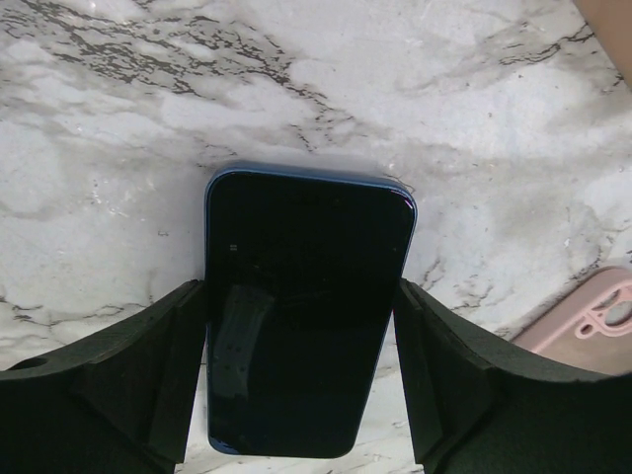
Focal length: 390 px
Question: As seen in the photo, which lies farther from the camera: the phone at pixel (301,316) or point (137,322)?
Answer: The phone at pixel (301,316) is more distant.

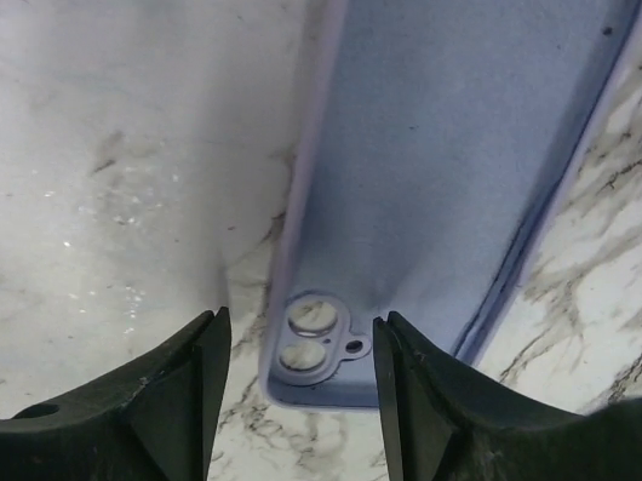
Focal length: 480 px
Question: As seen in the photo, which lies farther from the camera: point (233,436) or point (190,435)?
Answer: Point (233,436) is more distant.

